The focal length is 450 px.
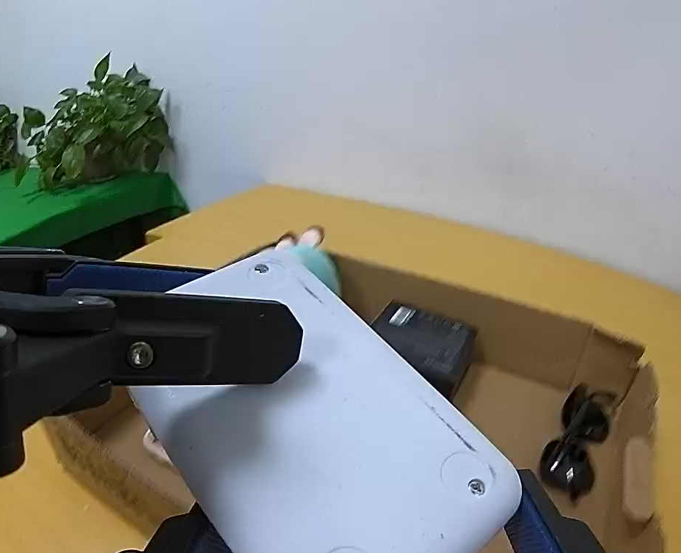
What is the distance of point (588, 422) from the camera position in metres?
0.358

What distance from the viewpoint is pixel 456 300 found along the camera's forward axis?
460mm

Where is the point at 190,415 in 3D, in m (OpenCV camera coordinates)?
(-0.035, 0.030, 0.095)

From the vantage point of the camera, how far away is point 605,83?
2.216 ft

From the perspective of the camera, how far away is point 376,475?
0.279 feet

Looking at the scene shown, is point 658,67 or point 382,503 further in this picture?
point 658,67

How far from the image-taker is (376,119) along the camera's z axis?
917 mm

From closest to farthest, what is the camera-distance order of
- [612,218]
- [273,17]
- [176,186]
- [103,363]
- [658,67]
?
1. [103,363]
2. [658,67]
3. [612,218]
4. [273,17]
5. [176,186]

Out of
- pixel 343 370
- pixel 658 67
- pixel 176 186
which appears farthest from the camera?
pixel 176 186

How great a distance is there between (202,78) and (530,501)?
3.991 ft

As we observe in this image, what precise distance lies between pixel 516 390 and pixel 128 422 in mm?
378

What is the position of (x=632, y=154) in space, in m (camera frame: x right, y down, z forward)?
(0.535, -0.254, 0.696)

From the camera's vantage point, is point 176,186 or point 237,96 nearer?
point 237,96

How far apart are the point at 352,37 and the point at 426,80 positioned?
190mm

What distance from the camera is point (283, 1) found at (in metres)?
0.900

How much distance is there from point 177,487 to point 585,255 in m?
0.828

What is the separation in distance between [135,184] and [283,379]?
1204 mm

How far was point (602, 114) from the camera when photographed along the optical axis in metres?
0.699

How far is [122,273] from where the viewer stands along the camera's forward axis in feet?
0.410

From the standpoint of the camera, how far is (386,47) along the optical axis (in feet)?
2.776

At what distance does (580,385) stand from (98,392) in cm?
45.4

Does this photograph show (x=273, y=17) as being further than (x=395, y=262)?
Yes

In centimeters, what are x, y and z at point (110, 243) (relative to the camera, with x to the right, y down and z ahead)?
(-67.1, -11.9, 119.6)
